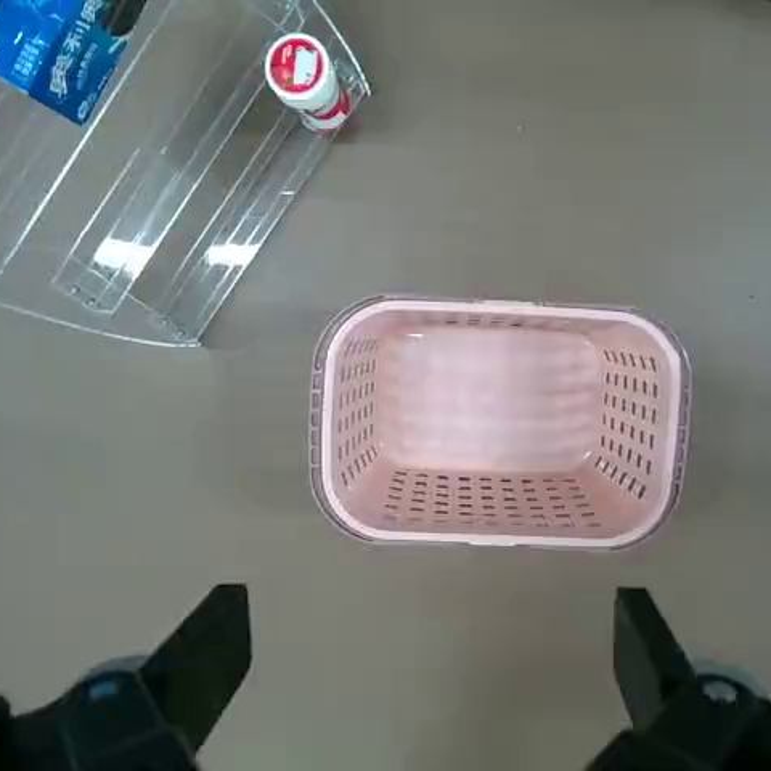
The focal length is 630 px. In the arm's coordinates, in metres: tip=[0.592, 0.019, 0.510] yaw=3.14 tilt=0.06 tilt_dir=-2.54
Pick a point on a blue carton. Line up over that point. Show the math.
Blue carton: pixel (57, 48)
Going straight down, the gripper lands at: (445, 398)
Error right in the picture ≈ -0.234 m
Error up in the picture ≈ 0.244 m
Picture right, in the arm's axes = (cos(yaw), sin(yaw)) = (cos(3.14), sin(3.14)) = (-1.000, 0.002)
Picture up, in the arm's axes = (-sin(yaw), cos(yaw)) = (-0.002, -1.000)
Move = error right * picture right + error up * picture up = -0.234 * (-1.000, 0.002) + 0.244 * (-0.002, -1.000) = (0.234, -0.244) m
New position = tip + move = (0.592, 0.019) + (0.234, -0.244) = (0.826, -0.225) m
Length of the move = sqrt(0.234^2 + (-0.244)^2) = 0.338 m
Already lined up (within 0.02 m)? 0.338 >= 0.02, so no
